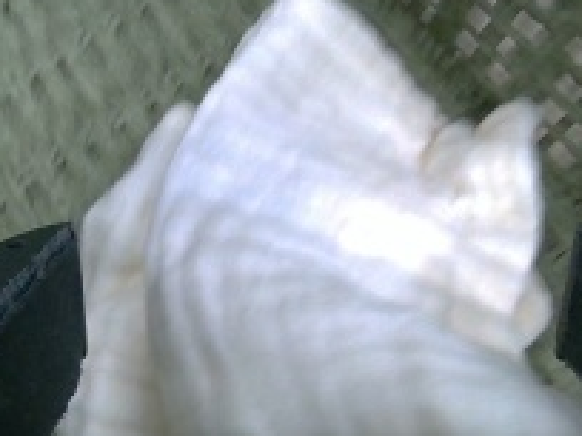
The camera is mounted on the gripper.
Q1. From this vantage point, how far off is the surface at (355, 237), in centimetres?
A1. 16.5 centimetres, roughly.

Q2. If I'm looking through this camera, how far away is the surface at (229, 178), in centimetres?
A2. Close to 17.0 centimetres.

Q3. From the camera, how far is the surface at (78, 49), in centimetres?
A3. About 18.4 centimetres.

